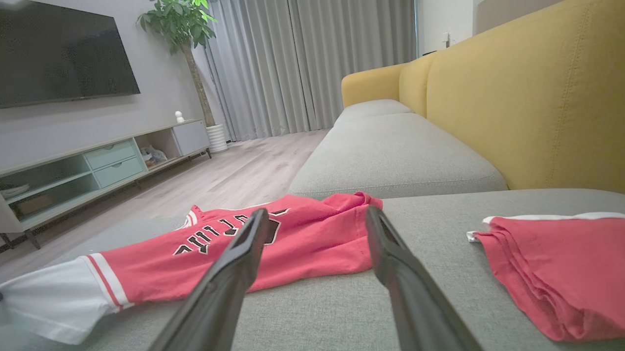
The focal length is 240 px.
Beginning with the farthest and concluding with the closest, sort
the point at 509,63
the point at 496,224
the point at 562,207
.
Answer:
the point at 509,63, the point at 562,207, the point at 496,224

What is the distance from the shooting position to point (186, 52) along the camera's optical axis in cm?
307.5

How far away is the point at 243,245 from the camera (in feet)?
0.275

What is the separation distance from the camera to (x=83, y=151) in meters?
1.729

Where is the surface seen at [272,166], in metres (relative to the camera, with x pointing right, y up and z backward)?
(-0.365, 0.079, -2.223)

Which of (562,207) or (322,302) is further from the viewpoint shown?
(562,207)

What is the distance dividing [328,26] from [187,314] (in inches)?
149.51

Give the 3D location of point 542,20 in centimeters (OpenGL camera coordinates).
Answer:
(47.3, 32.1, -49.5)

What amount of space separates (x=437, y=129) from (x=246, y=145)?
301.5 centimetres

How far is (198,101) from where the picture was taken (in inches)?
135.21

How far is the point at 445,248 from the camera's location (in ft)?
0.883

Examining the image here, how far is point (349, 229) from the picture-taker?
30.6 centimetres

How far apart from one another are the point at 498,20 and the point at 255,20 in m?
3.093

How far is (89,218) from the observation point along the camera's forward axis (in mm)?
1792

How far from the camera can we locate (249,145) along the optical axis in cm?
346.0

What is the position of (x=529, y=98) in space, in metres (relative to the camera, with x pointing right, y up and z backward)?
(0.453, 0.162, -0.503)

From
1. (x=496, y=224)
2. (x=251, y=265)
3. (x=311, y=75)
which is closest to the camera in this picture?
(x=251, y=265)

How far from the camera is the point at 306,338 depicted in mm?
195

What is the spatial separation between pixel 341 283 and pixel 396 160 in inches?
19.28

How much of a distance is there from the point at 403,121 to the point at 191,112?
9.747 feet

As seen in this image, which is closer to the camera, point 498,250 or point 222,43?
point 498,250

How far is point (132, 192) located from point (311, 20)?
2950 millimetres

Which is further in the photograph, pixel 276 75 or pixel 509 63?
pixel 276 75
